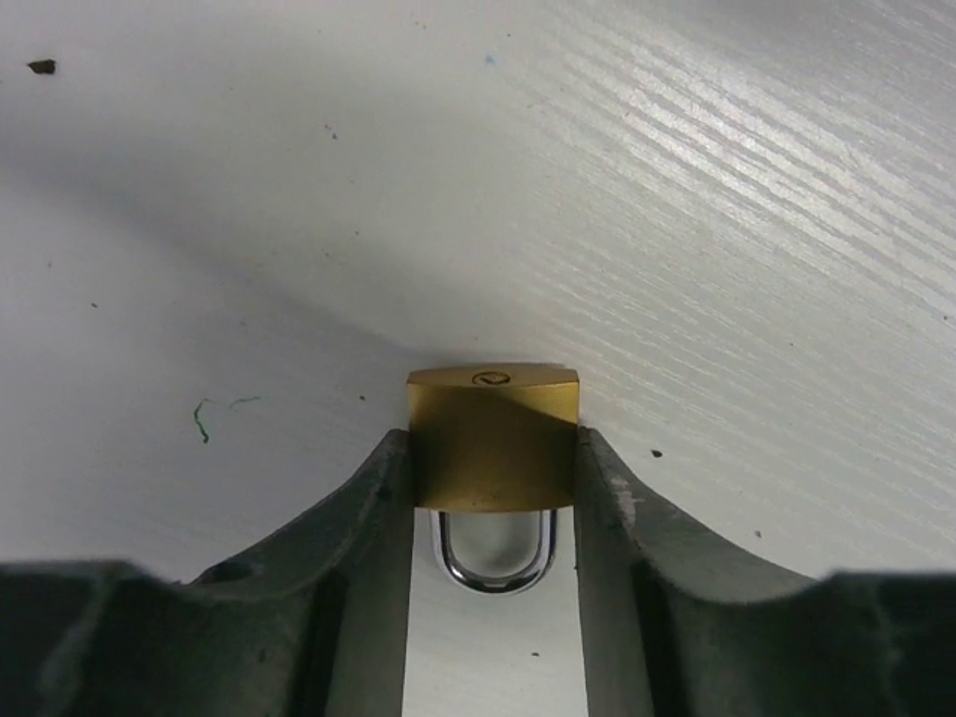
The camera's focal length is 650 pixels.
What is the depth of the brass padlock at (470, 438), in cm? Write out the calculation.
Physical size ≈ 3.6 cm
Edges: (410, 438), (575, 438)
Size in pixels = 575 − 410 = 165 px
Depth = focal length × physical size ÷ size in pixels = 650 × 3.6 ÷ 165 = 14.2 cm
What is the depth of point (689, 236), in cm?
13.8
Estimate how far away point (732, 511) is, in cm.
15.8
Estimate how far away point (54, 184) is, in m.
0.133
